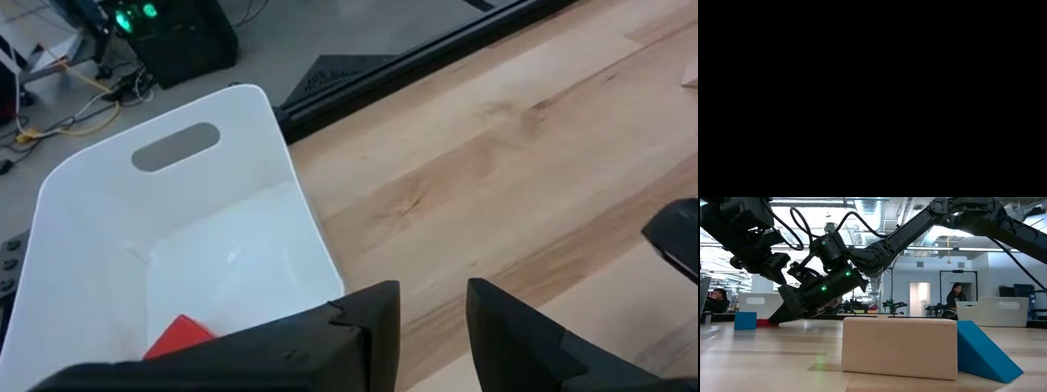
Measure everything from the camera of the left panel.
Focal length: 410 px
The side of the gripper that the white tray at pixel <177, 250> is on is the left.
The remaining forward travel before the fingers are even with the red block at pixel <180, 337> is 90 millimeters.
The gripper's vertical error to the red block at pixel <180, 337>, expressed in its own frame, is 75 millimeters down.
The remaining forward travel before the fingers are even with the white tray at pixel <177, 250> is 171 millimeters.
